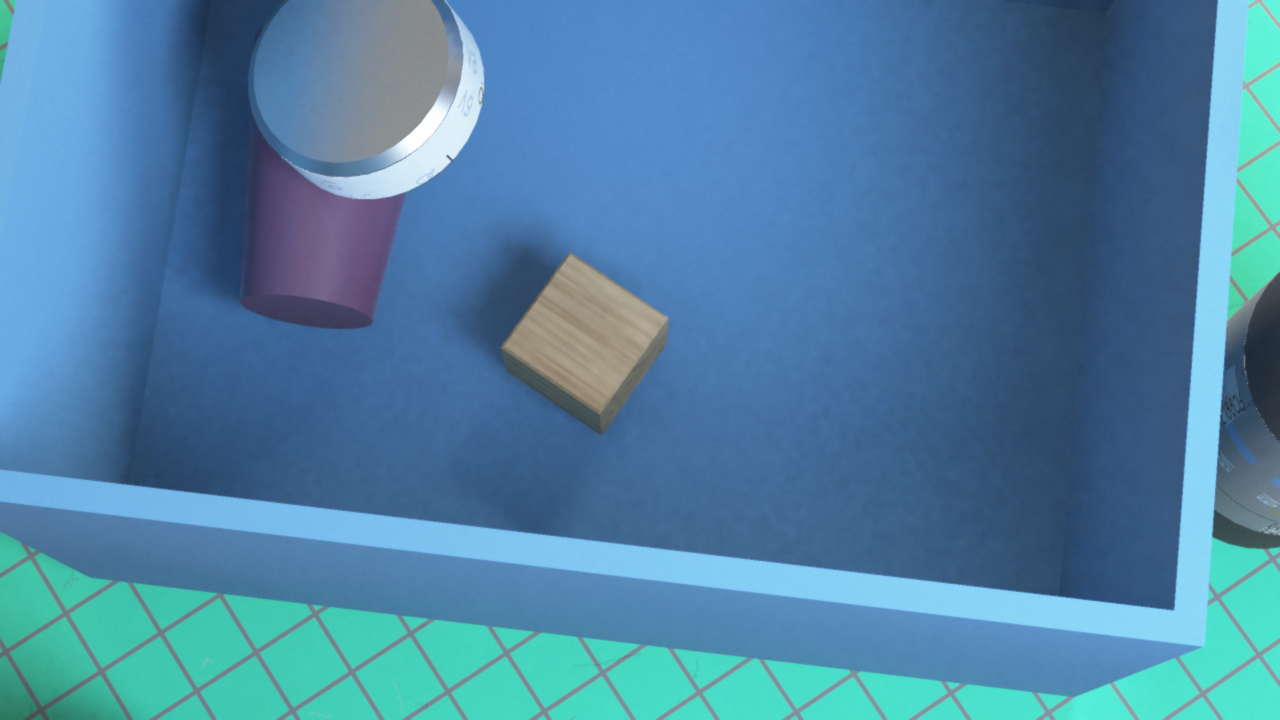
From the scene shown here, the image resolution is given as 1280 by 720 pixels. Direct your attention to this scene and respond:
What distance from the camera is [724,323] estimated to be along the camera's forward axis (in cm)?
94.9

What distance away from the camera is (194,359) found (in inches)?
37.25

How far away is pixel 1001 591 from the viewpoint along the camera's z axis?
0.707 m

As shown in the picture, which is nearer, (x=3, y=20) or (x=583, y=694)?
(x=583, y=694)

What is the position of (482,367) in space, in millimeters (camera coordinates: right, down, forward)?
(-65, 3, 945)

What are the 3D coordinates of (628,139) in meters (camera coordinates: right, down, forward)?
(-0.005, -0.093, 0.966)

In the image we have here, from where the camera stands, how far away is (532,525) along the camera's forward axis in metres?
0.931

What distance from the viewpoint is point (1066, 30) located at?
97.6cm

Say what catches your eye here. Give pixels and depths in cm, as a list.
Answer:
- can [366, 91]: 84.7 cm

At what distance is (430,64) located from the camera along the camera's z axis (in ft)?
2.766

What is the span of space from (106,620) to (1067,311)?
1.355 ft

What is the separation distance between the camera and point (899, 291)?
0.951 metres

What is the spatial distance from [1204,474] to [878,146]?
29.0cm

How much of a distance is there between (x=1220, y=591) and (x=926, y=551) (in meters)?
0.120

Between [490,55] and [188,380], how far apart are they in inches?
7.36

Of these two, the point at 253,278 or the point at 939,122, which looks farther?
the point at 939,122

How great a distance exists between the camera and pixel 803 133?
0.966m
